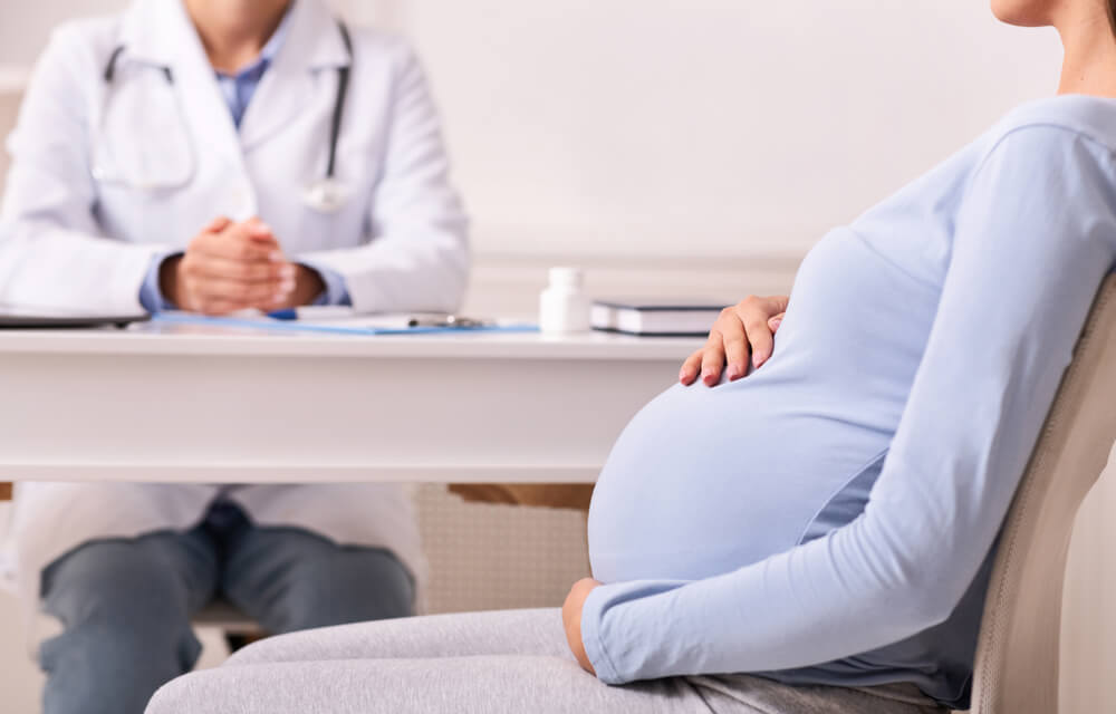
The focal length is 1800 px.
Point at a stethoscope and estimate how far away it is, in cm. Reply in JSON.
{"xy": [313, 194], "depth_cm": 209.1}
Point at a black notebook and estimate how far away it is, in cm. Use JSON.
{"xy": [656, 317], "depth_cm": 165.0}
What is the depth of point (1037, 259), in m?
1.131
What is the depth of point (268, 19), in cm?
212.5
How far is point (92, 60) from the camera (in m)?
2.086
